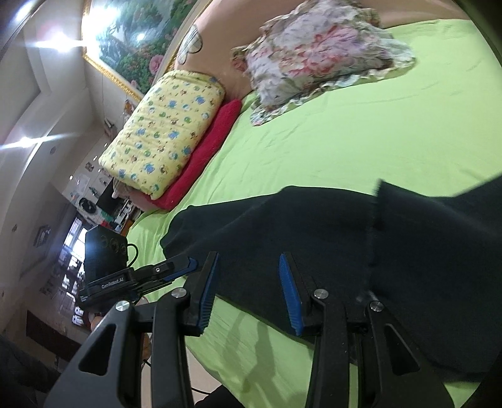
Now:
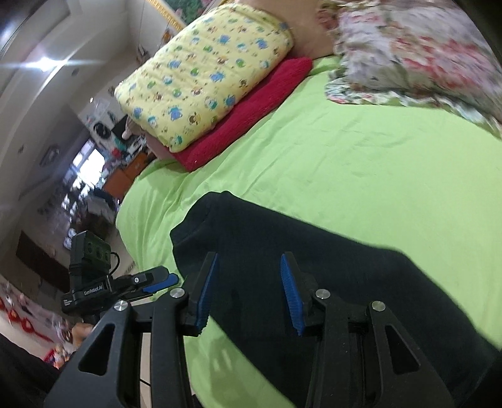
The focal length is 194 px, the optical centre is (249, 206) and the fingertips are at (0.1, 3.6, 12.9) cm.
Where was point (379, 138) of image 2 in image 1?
[280, 135]
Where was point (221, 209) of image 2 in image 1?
[190, 216]
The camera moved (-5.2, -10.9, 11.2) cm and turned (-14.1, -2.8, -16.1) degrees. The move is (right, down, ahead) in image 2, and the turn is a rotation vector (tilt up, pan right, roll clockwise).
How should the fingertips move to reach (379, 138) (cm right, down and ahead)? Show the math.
In image 1: (280, 135)
Lens distortion: too large to triangulate
Depth ~ 21.4 cm
Right of the camera ~ 18.3 cm
Down from the camera ~ -9.5 cm
From the fingertips = (right, down, depth) - fingertips = (18.3, -9.5, 21.4) - (0.1, 3.6, 12.9) = (18.2, -13.1, 8.5) cm
Would the fingertips close on that exact spot? no
